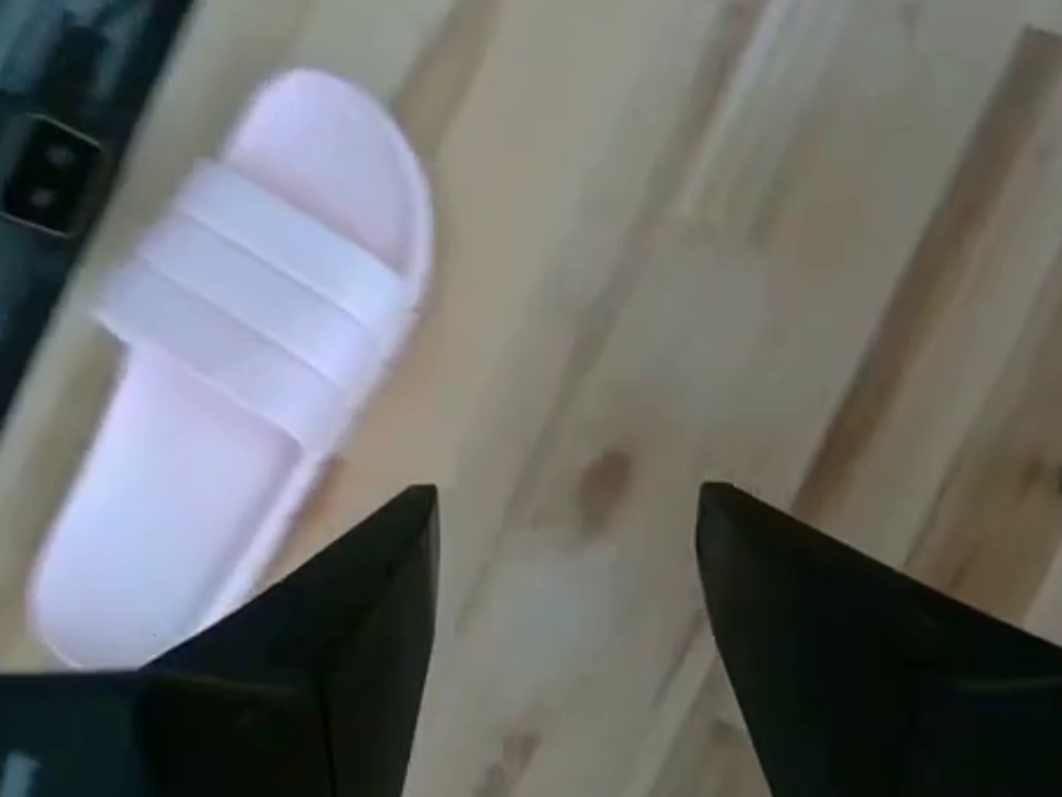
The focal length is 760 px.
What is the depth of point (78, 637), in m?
0.293
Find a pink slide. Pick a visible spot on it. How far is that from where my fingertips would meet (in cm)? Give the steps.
Where the fingertips would meet: pixel (579, 517), depth ≈ 10.9 cm
Pink slide: pixel (266, 292), depth ≈ 26.4 cm
Ahead = object depth - fingertip depth = 26.4 - 10.9 = 15.5 cm
Right of the fingertips ≈ -9.4 cm
Down from the fingertips ≈ -5.2 cm
Distance = √(ahead² + right² + down²) = √(15.5² + (-9.4)² + (-5.2)²) = 18.9 cm
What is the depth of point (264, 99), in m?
0.295
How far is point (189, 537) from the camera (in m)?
0.295
